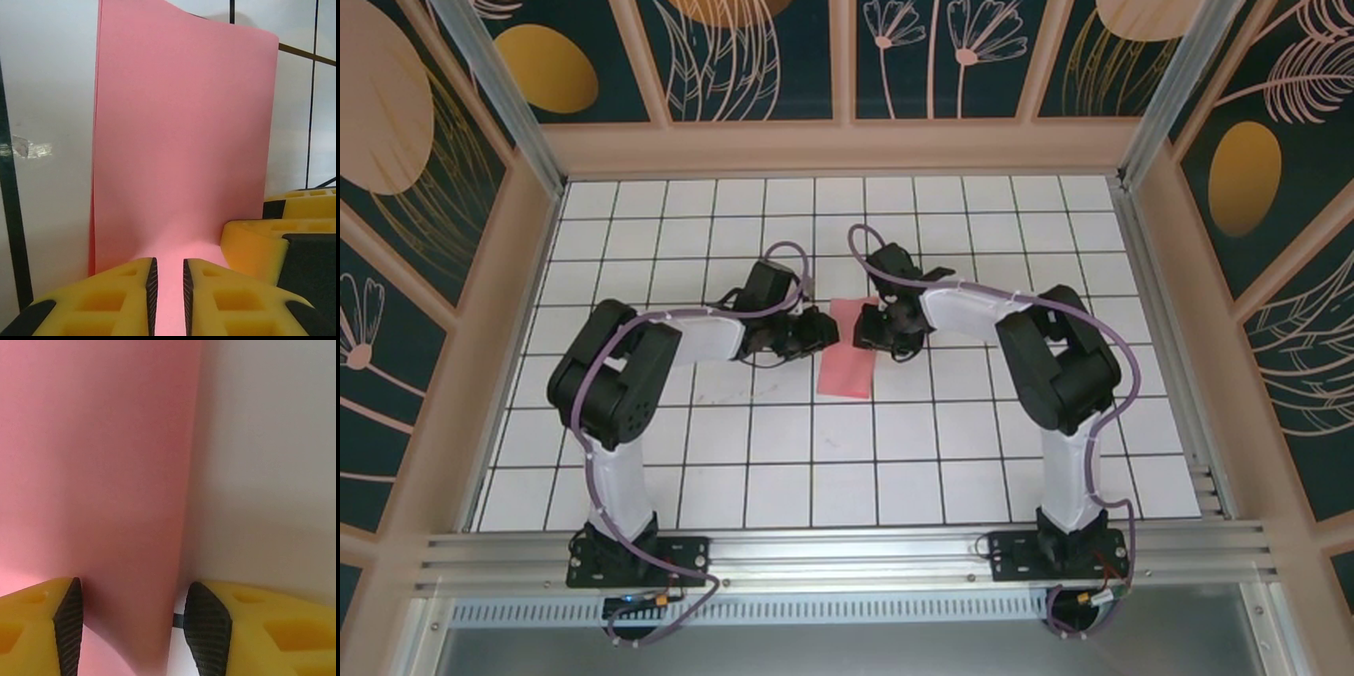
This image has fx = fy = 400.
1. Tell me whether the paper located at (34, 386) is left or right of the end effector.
left
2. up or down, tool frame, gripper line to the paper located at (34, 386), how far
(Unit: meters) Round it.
0.05 metres up
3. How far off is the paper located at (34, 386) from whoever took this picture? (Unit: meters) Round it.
0.09 metres
